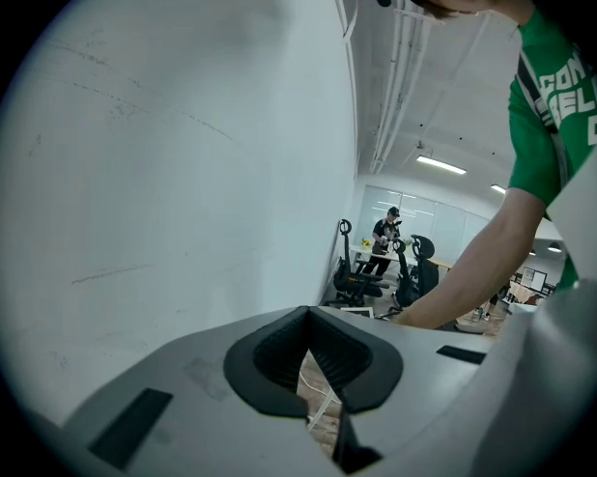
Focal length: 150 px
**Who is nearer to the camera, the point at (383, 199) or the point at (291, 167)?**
The point at (291, 167)

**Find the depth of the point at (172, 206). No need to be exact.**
119 mm

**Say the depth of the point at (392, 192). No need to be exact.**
3227 mm

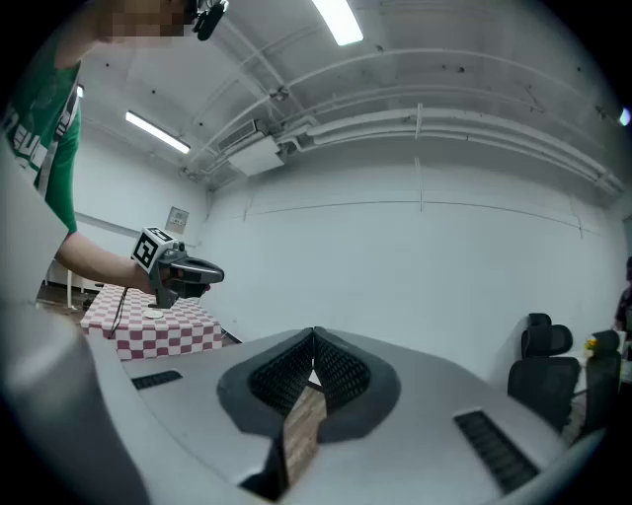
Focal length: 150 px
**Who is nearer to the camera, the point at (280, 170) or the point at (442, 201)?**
The point at (442, 201)

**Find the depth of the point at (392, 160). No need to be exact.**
1419 mm

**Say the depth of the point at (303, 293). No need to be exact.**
1603 mm

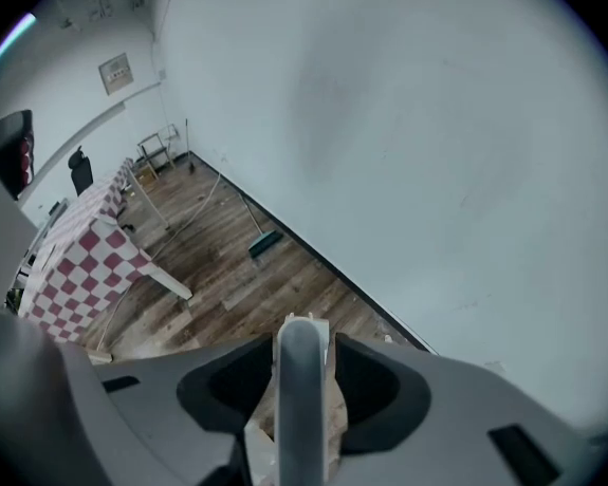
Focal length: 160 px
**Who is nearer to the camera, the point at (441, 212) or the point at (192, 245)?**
The point at (441, 212)

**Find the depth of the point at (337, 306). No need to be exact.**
837 mm

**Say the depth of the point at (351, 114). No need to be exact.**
379 mm

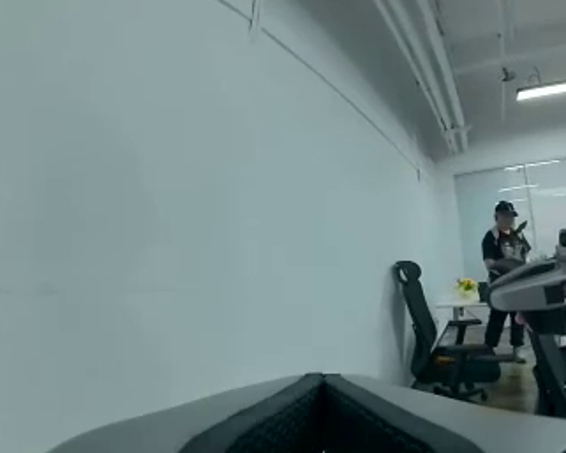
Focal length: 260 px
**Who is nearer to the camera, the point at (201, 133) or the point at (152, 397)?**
The point at (152, 397)

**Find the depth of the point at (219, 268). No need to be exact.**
680 mm

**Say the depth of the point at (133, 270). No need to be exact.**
520 mm

